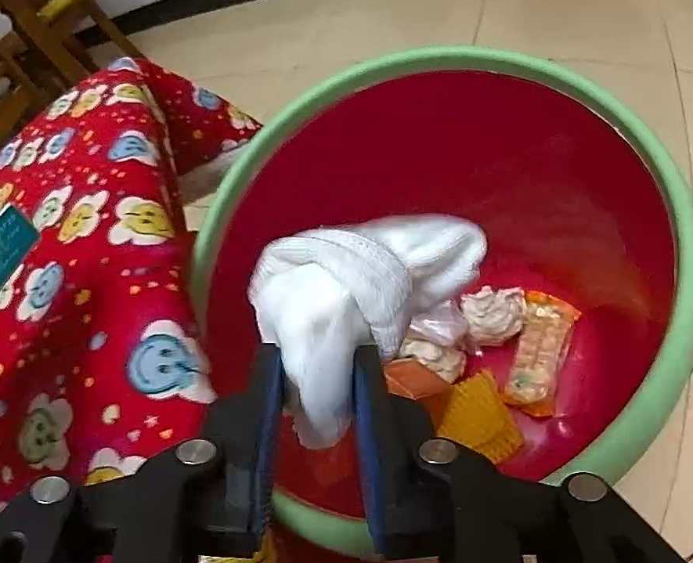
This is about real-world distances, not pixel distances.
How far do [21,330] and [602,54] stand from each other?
45.46 inches

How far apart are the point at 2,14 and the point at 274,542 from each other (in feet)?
5.490

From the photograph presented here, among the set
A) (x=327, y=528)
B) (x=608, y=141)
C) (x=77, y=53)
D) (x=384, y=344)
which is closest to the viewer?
(x=384, y=344)

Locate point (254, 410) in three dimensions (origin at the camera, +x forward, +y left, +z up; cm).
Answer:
(9.4, 1.8, -2.6)

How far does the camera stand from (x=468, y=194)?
311 mm

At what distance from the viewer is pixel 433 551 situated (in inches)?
2.76

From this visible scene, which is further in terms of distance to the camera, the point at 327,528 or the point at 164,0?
the point at 164,0

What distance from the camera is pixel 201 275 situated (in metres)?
0.246

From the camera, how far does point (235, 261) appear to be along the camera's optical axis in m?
0.271

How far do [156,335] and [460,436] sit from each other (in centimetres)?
26.2

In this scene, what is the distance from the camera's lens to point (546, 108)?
0.222 meters

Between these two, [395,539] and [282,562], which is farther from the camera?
[282,562]

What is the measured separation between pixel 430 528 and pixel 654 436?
9.9 cm

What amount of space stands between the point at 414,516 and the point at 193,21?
2131 mm

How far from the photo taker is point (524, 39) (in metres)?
1.011

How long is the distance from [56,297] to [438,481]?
0.213 meters

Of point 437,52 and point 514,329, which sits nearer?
point 437,52

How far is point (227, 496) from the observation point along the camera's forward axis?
0.073 metres

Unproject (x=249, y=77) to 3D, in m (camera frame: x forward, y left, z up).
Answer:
(1.339, 0.288, 0.606)

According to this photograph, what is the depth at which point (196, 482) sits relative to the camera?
0.073 metres

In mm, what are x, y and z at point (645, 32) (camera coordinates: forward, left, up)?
(885, -732, 570)

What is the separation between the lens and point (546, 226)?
312mm

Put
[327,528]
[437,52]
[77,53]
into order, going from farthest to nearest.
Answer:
1. [77,53]
2. [437,52]
3. [327,528]
